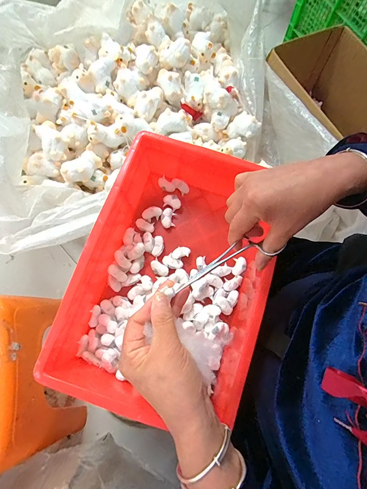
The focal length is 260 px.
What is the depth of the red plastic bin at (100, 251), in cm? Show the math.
Edges: (220, 152), (130, 420)
Real size ~ 41.3 cm
Apparent size = sqrt((220 - 130)**2 + (420 - 152)**2) = 283 px
Depth = focal length * real size / apparent size = 260 * 41.3 / 283 = 37.9 cm
